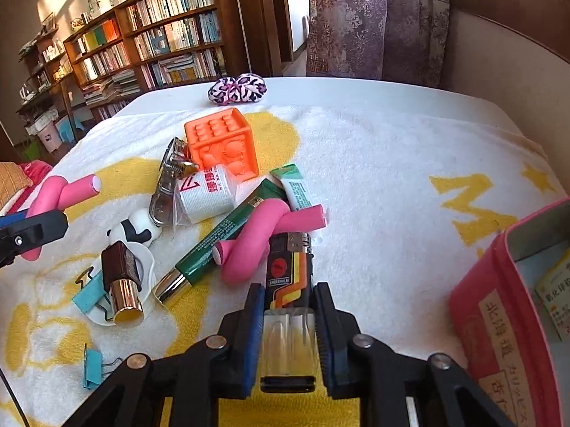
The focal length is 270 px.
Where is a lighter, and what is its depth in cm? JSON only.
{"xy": [289, 300], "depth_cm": 11.1}
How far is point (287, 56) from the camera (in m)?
2.337
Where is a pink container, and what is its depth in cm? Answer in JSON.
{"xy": [503, 317], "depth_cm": 8.3}
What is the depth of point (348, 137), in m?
0.270
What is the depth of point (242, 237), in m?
0.145
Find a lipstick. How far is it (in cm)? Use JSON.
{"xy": [123, 283], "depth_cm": 13.0}
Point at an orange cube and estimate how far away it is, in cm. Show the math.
Location: (224, 141)
Edges: (192, 159), (254, 139)
Apparent span = sqrt((254 - 192)^2 + (159 - 139)^2) = 65 px
Actual span ≈ 5.4 cm
Distance from the camera = focal length * actual span / apparent span = 270 * 5.4 / 65 = 22.4 cm
